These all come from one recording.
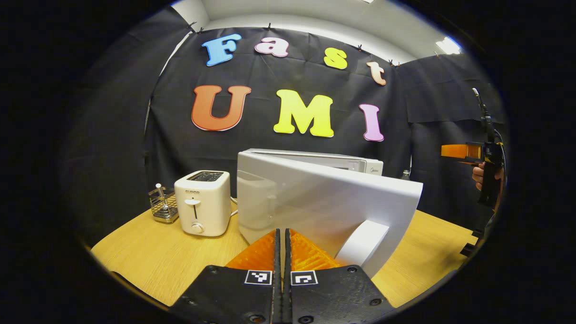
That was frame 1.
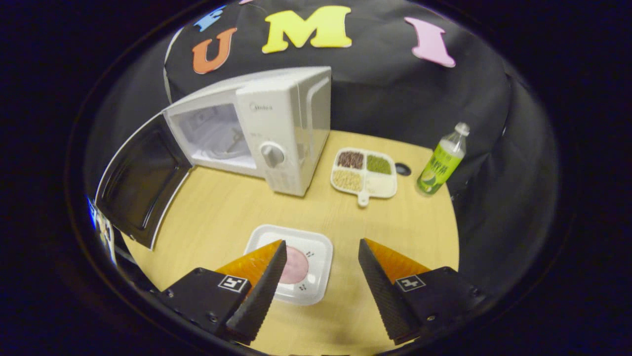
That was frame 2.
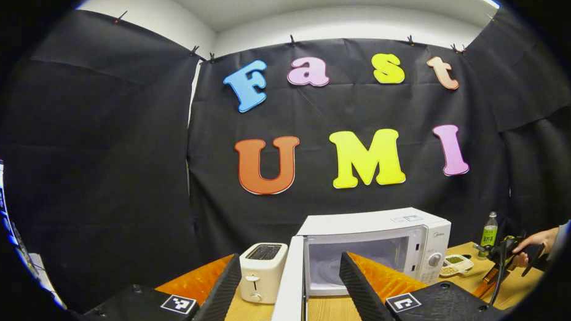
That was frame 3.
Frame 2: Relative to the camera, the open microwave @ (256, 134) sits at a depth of 207 mm.
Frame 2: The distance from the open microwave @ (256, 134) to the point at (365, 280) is 316 mm.
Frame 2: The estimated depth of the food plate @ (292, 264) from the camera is 219 mm.
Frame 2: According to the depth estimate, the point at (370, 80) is 389 mm from the camera.
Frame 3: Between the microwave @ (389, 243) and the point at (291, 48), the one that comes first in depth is the microwave @ (389, 243).
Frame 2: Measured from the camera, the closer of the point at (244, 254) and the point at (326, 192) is the point at (244, 254).
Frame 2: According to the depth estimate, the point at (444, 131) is 434 mm from the camera.
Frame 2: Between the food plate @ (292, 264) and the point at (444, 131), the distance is 689 mm.
